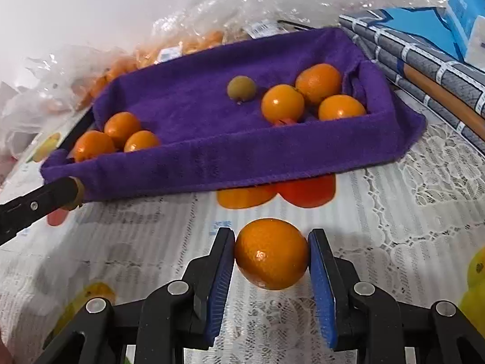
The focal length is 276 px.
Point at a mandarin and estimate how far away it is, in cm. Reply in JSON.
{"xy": [271, 253], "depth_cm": 10.4}
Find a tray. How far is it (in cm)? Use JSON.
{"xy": [221, 162], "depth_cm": 18.2}
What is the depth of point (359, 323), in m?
0.067
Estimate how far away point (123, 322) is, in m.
0.063
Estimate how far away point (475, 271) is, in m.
0.109
